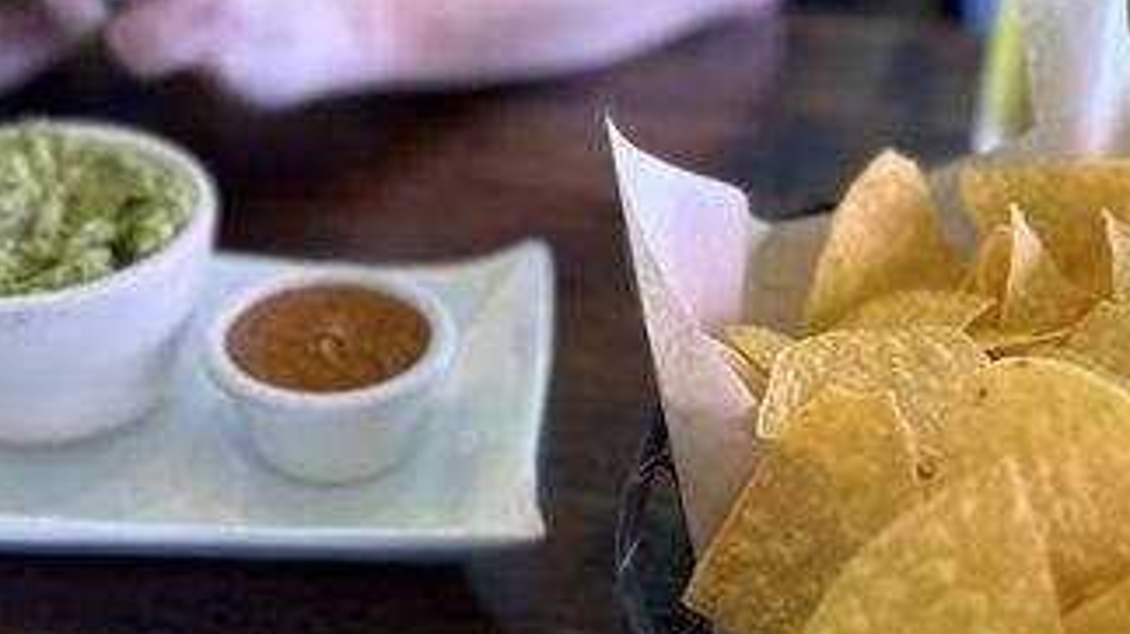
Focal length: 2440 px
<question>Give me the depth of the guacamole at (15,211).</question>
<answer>70.4cm.</answer>
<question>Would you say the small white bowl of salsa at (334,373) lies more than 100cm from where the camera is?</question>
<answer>No.</answer>
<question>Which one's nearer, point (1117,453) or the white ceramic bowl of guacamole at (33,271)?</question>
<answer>Point (1117,453).</answer>
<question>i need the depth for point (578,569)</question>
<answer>68.9cm.</answer>
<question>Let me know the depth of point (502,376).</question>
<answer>74.1cm.</answer>
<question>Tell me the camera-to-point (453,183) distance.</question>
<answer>85.9cm.</answer>
